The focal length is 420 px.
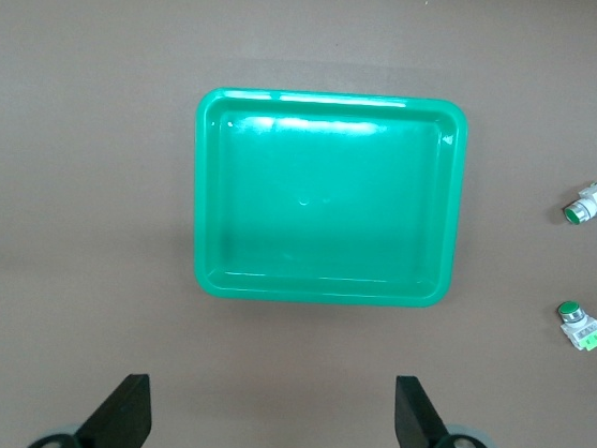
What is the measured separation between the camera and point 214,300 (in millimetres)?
572

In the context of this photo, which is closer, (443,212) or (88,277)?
(443,212)

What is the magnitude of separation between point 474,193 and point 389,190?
0.113 m

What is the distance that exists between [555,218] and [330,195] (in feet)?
1.002

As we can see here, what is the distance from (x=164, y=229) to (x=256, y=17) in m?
0.296

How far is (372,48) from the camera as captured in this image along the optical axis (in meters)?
0.521

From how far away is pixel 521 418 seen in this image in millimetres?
599

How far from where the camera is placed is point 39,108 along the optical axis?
0.533 metres

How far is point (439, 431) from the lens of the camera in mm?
114

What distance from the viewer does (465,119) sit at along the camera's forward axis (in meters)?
0.503

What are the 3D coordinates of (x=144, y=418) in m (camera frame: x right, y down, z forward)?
(-0.054, 0.069, 0.145)

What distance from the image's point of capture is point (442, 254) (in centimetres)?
53.2

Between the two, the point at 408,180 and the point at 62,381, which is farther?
the point at 62,381

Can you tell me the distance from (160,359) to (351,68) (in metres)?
0.474

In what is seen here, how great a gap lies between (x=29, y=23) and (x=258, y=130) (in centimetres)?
31.3

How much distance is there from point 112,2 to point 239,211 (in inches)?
11.89

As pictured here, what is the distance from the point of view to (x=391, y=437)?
604 millimetres

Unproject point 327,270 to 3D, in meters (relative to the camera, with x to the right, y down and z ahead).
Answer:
(0.039, 0.063, 0.565)

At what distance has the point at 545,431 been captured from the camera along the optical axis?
60.2 centimetres

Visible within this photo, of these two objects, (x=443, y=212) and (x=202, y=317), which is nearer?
(x=443, y=212)

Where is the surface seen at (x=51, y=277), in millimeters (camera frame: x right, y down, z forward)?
(-339, 73, 568)
